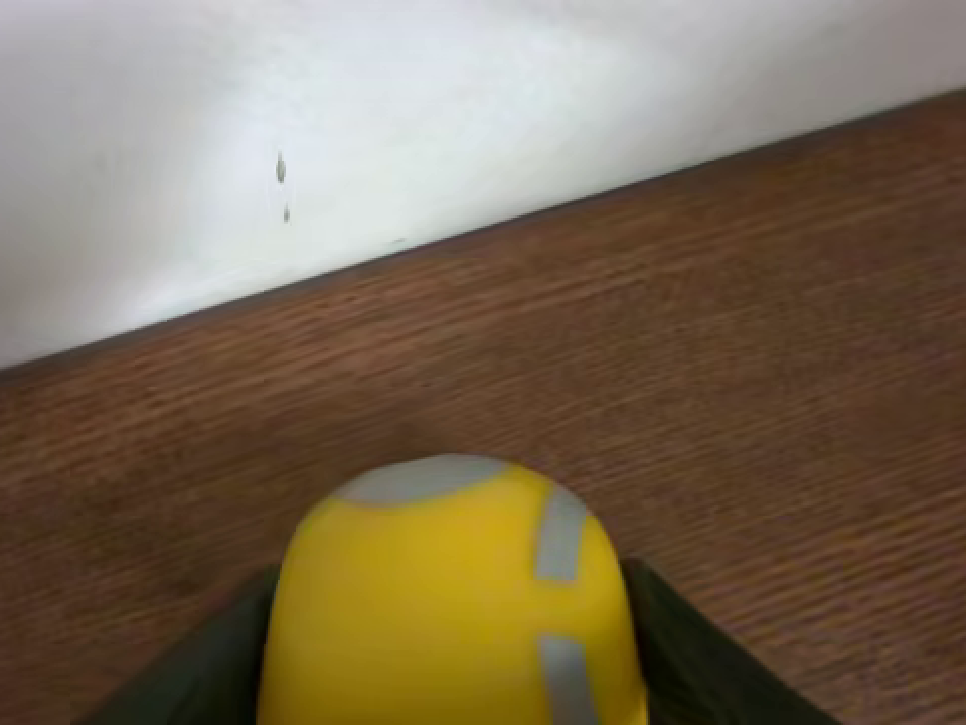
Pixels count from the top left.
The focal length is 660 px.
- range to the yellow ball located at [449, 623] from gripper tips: 0.023 m
